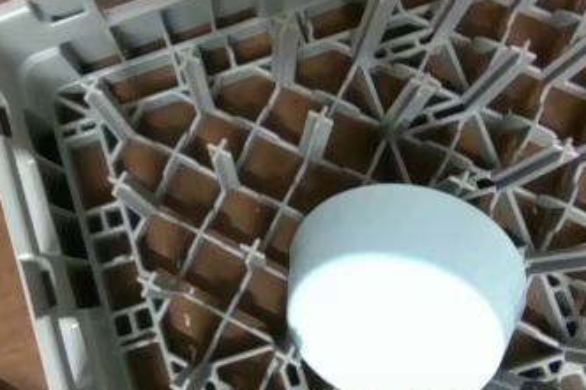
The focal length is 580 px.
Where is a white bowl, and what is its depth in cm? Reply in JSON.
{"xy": [406, 293], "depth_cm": 24.9}
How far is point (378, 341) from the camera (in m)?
0.266
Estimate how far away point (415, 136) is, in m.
0.361
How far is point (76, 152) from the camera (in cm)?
38.2
